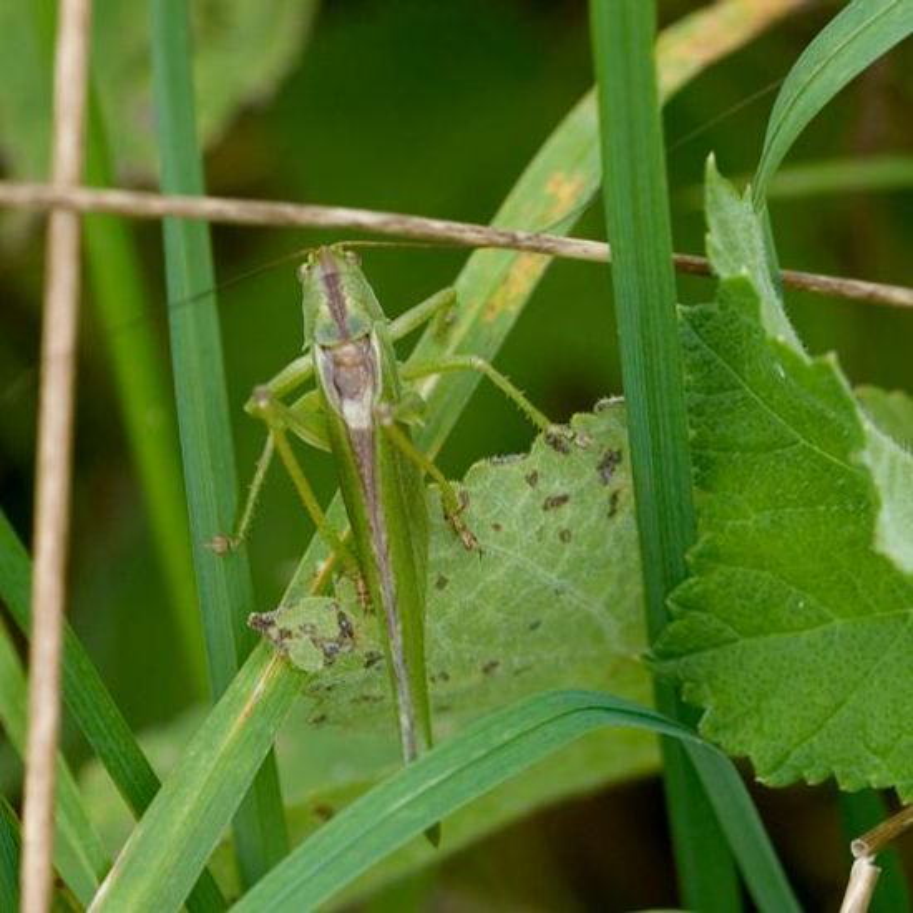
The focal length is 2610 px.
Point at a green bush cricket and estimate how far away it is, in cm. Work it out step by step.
Location: (369, 457)
Edges: (334, 248), (419, 751)
Apparent size = sqrt((419 - 334)**2 + (751 - 248)**2) = 510 px
Physical size ~ 4.3 cm
Distance from the camera = focal length * physical size / apparent size = 2610 * 4.3 / 510 = 22.0 cm
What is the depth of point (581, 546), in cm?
21.8
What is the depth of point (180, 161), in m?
0.223
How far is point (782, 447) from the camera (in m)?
0.199
